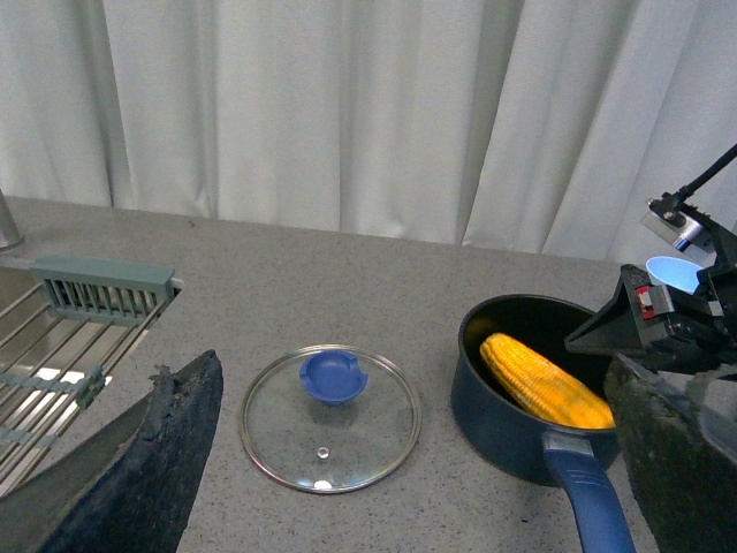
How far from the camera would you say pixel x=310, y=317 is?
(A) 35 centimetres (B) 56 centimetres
(B)
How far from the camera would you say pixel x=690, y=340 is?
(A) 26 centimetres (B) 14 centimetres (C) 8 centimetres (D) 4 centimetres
(A)
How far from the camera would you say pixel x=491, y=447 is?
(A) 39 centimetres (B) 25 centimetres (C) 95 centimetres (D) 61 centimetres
(A)
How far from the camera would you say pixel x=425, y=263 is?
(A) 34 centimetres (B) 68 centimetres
(B)
